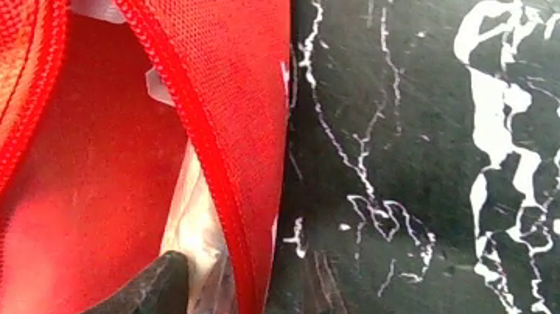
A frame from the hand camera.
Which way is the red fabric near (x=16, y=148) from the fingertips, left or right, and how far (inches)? 1.8 in left, roughly.
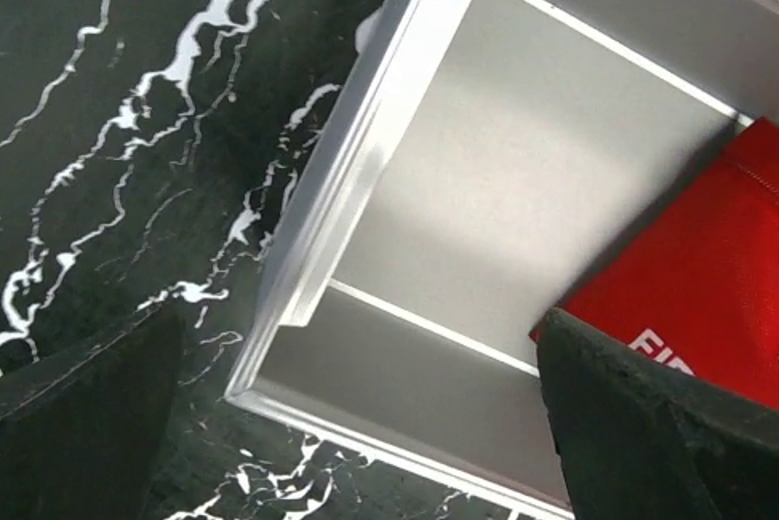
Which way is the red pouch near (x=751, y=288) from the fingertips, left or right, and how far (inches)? 5.7 in right, roughly.
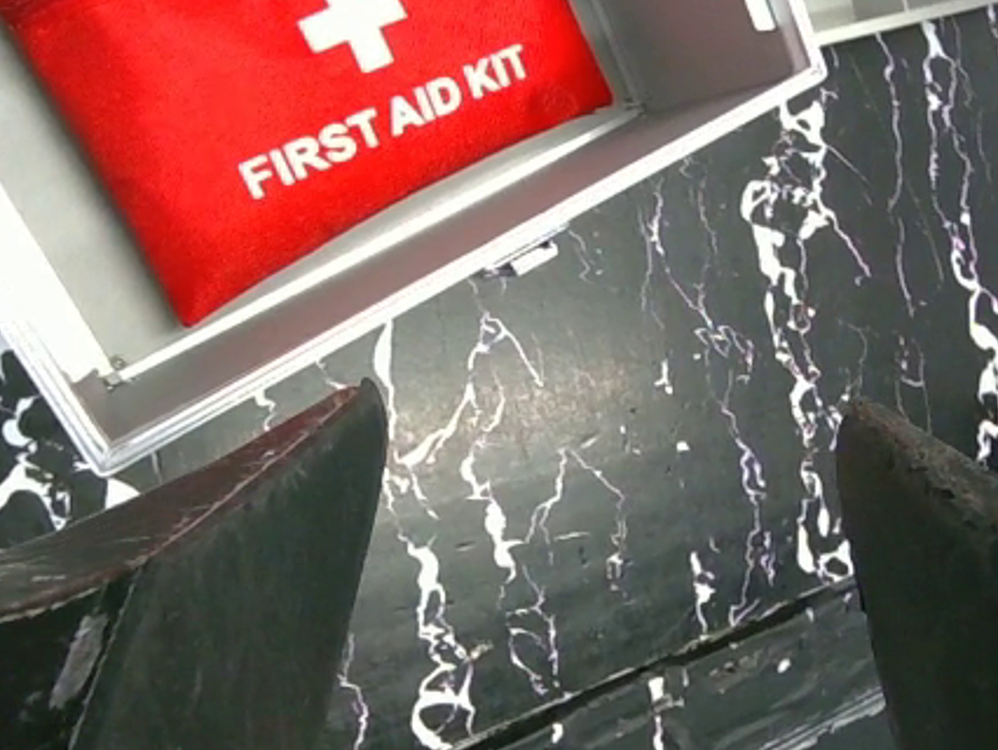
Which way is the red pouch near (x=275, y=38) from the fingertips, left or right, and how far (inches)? 4.5 in left, roughly.
